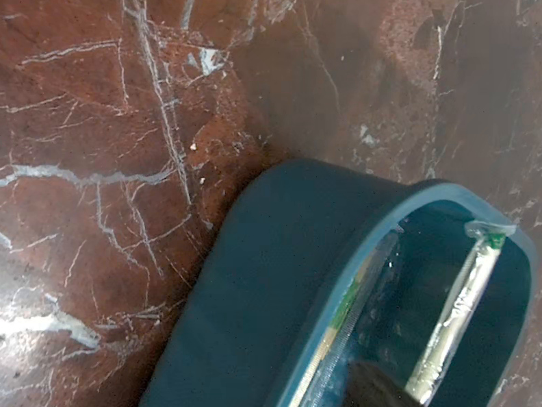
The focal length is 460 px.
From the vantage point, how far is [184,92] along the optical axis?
0.17 m

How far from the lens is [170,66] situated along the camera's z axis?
0.16 meters

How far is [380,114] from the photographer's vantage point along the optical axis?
0.869 ft

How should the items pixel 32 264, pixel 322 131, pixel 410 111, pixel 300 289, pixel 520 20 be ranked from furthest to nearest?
pixel 520 20
pixel 410 111
pixel 322 131
pixel 300 289
pixel 32 264

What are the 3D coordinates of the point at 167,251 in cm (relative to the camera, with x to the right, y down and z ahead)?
(-4.3, 1.9, 19.3)

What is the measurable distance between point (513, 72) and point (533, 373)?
1.146 ft

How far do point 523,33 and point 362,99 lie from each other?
14.7cm

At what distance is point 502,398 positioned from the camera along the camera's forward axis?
0.56 m

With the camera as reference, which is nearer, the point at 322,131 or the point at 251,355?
the point at 251,355

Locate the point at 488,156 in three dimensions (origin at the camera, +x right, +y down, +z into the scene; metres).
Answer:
(0.133, -0.033, 0.364)

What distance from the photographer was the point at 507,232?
23.3 cm

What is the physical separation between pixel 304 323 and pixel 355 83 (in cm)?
11.8

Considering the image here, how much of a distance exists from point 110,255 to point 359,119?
0.468ft

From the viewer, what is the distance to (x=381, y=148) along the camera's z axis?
275 mm

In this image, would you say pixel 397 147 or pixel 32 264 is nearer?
pixel 32 264

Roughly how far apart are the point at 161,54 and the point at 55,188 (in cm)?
5.9

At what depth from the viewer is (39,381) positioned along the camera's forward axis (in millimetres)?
170

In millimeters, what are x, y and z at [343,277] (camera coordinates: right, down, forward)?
(20, 21, 170)

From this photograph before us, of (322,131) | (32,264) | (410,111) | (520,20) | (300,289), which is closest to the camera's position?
(32,264)

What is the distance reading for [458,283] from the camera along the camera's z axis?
0.27m

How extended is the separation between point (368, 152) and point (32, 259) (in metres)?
0.18

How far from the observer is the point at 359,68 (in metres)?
0.24

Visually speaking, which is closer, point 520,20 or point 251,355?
point 251,355
